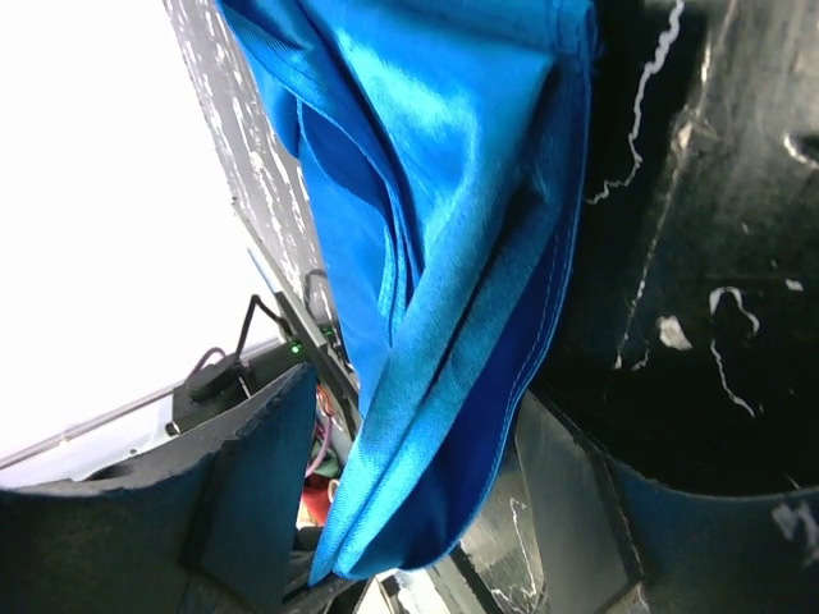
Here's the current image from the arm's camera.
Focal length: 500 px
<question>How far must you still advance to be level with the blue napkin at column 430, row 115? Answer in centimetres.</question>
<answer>Close to 1.5cm.</answer>
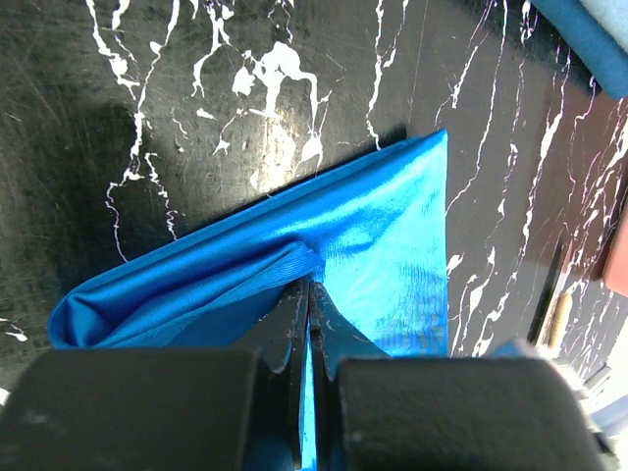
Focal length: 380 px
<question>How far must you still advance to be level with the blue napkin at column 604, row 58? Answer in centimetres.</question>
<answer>Close to 12.6cm.</answer>
